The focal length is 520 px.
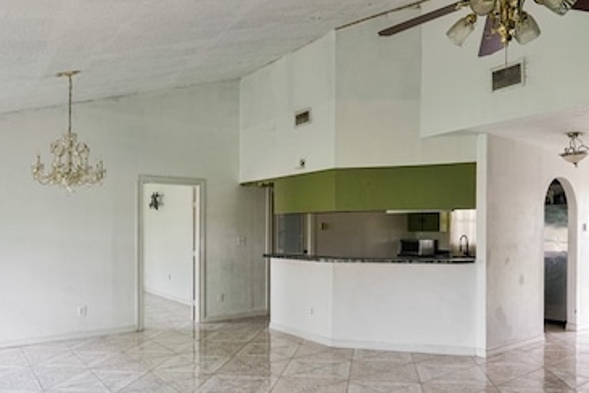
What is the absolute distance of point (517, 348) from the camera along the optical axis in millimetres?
5896

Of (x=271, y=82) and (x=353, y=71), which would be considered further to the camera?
(x=271, y=82)

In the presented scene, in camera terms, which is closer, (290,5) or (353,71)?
(290,5)

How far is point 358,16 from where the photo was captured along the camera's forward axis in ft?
19.0

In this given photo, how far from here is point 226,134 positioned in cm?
789

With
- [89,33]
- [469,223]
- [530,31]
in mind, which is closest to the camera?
[530,31]

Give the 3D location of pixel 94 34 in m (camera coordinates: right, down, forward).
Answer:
(-1.47, -1.18, 3.97)

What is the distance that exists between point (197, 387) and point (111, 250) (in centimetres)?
293

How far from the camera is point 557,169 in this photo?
6646 mm

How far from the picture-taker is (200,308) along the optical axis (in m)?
7.63

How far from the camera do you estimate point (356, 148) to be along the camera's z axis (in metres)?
6.05

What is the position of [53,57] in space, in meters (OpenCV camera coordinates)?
(-1.90, -1.09, 4.27)

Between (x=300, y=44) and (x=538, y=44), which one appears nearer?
(x=538, y=44)

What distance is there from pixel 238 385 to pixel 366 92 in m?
3.48

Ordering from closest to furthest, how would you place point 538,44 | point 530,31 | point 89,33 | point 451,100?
point 530,31, point 89,33, point 538,44, point 451,100

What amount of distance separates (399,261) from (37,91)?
4.19 metres

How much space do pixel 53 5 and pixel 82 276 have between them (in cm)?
432

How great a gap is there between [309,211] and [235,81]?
8.70ft

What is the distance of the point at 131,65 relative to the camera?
5281 millimetres

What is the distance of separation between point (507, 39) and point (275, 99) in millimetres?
4637

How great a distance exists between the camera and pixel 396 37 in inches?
235

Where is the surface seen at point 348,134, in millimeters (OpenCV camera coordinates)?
(629, -706, 6067)

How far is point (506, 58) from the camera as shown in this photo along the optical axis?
493 centimetres
